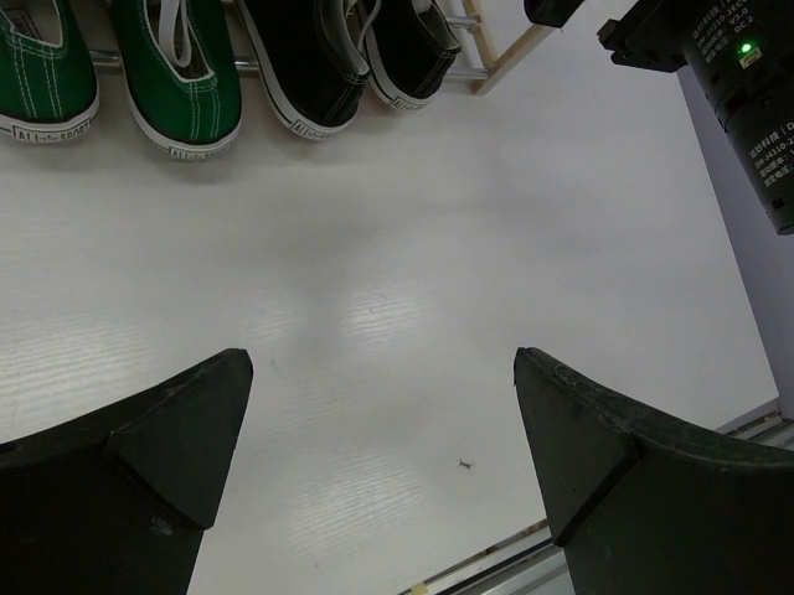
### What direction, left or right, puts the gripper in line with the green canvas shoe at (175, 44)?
Left, as far as I can tell.

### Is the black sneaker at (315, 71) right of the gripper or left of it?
I'm going with left.

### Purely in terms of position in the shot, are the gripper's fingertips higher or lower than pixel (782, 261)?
In the shot, the gripper's fingertips appear lower than pixel (782, 261).

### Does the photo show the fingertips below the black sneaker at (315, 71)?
Yes.

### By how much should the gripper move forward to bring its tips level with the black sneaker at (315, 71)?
That'd be 0.243 meters.

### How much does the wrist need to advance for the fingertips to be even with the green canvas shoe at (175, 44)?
Around 0.210 meters to go.

